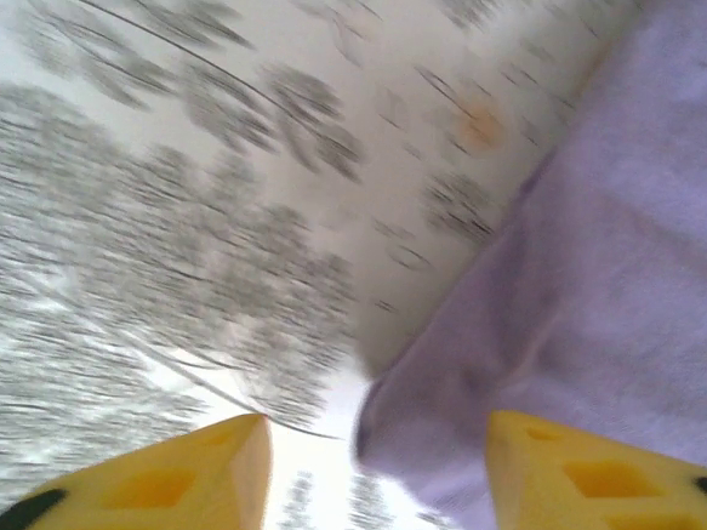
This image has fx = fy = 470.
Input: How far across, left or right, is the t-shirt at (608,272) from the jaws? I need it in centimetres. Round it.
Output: Right by 6 centimetres.
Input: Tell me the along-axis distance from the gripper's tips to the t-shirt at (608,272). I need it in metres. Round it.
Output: Approximately 0.04 metres.
